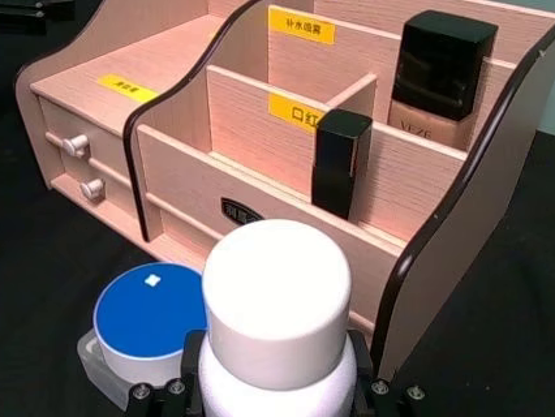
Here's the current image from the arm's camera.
the surface at x=322, y=390 ↔ the surface at x=528, y=344 distance (inches) ... 7.5
sensor-to-surface at x=418, y=293 distance (inches) ... 8.8
dist the surface at x=418, y=293 to the surface at x=5, y=319 (inches) ... 8.7
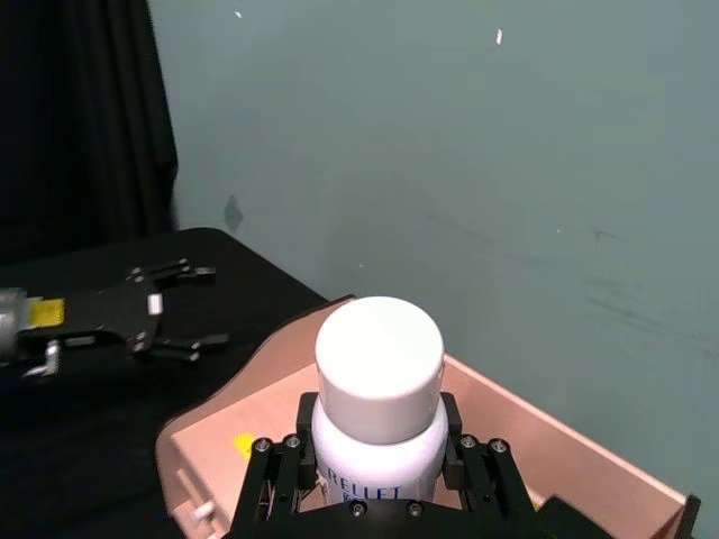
the surface at x=392, y=447 ↔ the surface at x=352, y=143 distance (inches) ... 18.9
sensor-to-surface at x=500, y=446 distance (inches) ... 5.4
dist the surface at x=57, y=375 to the surface at x=500, y=446 (inches) ... 19.8
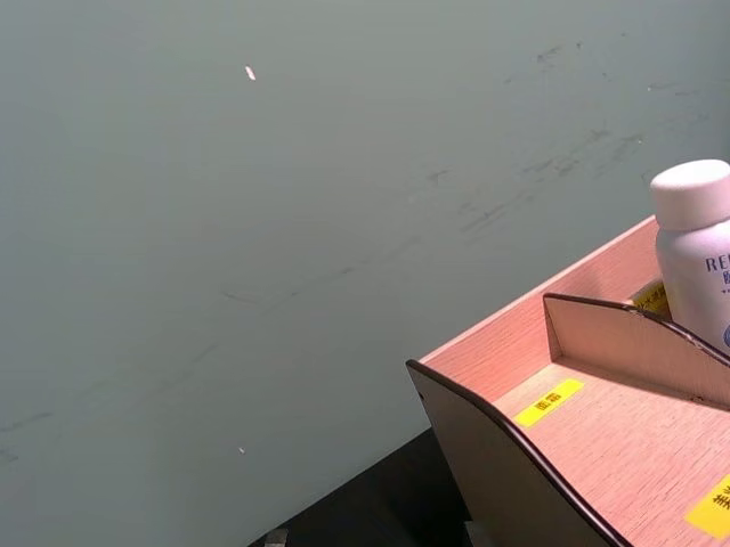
the surface at x=422, y=445 ↔ the surface at x=168, y=179 distance (inches) ... 12.4
sensor-to-surface at x=545, y=258 distance (inches) ... 17.8
dist the surface at x=361, y=298 to the surface at x=545, y=258 (inches) ... 7.7
